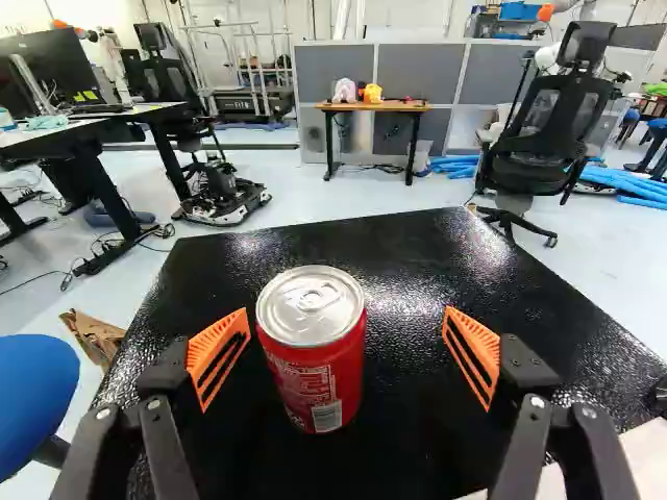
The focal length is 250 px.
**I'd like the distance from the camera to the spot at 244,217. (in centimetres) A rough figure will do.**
204 centimetres

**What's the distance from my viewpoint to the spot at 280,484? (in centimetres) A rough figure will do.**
15 centimetres

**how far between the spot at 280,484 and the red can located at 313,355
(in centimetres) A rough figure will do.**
10 centimetres

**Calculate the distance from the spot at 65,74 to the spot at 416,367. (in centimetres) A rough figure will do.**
231 centimetres

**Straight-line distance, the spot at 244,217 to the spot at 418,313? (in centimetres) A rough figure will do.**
204 centimetres

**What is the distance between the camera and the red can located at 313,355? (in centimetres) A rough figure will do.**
12 centimetres

